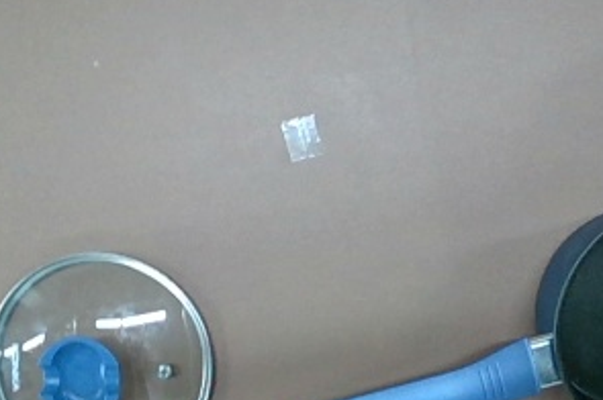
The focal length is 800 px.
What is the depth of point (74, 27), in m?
0.577
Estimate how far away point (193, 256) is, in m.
0.591
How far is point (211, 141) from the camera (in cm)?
58.3
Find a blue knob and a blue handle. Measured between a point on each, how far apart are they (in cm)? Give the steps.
Blue knob: at (82, 376), depth ~ 55.1 cm
Blue handle: at (501, 378), depth ~ 50.6 cm
Gap across the image ~ 28.2 cm
Depth gap = 55.1 - 50.6 = 4.5 cm
Straight-line distance = sqrt(gap across the image**2 + depth gap**2) = sqrt(28.2**2 + 4.5**2) = 28.6 cm
